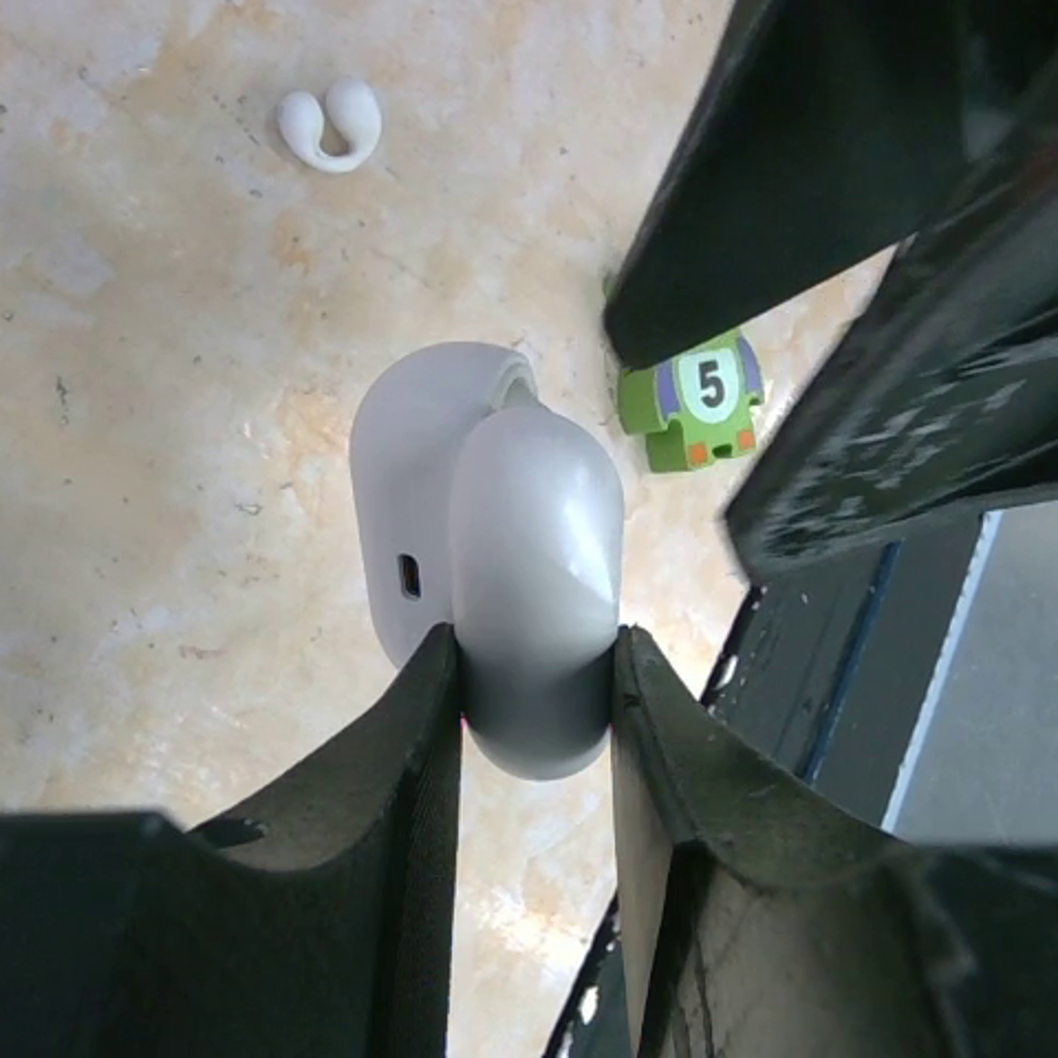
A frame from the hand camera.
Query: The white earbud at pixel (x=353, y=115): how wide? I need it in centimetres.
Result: 2.7 cm.
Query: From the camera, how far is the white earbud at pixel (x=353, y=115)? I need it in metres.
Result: 0.258 m.
